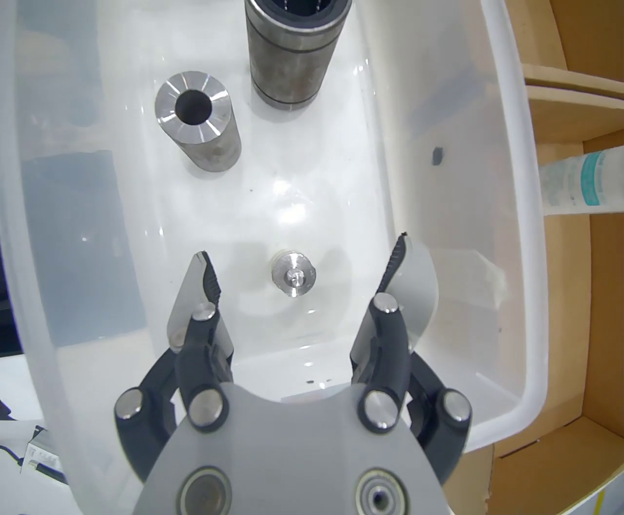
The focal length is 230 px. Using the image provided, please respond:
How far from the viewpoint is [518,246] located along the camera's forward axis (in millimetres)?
93

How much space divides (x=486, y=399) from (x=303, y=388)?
12.2 cm

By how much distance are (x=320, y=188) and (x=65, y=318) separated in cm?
20.7

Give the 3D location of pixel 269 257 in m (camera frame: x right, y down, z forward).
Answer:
(-0.026, 0.009, 0.173)

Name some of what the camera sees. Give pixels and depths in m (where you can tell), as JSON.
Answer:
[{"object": "clear plastic bin", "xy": [506, 147]}, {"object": "larger dark sleeve", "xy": [292, 48], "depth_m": 0.110}, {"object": "hollow steel cylinder", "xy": [198, 127], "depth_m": 0.115}, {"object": "small metal stud", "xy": [295, 277], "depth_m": 0.124}]

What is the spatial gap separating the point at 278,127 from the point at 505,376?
7.97 inches

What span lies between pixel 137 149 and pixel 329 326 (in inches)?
7.46

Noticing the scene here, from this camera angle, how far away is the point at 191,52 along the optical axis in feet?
0.52

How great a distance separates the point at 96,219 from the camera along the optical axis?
6.12 inches

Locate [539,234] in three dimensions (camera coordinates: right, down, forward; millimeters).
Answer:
(97, -4, 89)

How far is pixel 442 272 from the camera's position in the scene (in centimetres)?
14.1

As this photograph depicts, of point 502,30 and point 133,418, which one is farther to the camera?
point 502,30

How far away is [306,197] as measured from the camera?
175 mm

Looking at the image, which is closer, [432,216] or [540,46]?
[432,216]

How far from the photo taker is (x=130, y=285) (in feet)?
0.53

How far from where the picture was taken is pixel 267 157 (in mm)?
170

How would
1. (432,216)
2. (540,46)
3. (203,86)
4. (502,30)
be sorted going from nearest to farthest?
1. (502,30)
2. (203,86)
3. (432,216)
4. (540,46)

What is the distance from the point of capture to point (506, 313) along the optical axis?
0.10 metres
